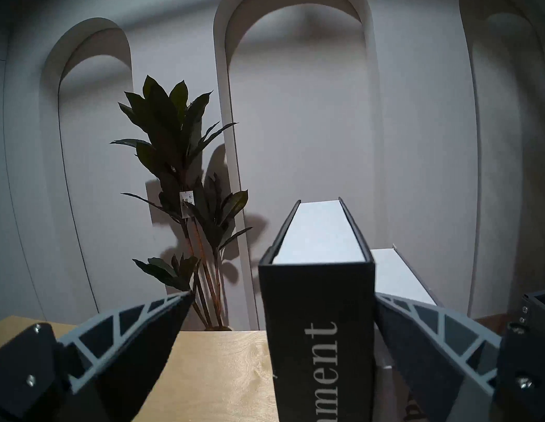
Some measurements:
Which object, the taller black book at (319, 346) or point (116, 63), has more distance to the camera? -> That's point (116, 63).
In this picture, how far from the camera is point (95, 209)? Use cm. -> Approximately 169.2 centimetres.
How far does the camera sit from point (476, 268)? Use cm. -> It's 140.9 centimetres away.
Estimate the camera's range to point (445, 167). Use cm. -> 118.2 centimetres or so.
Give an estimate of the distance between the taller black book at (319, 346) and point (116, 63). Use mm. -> Estimated: 2024 millimetres.
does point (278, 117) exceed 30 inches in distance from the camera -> Yes
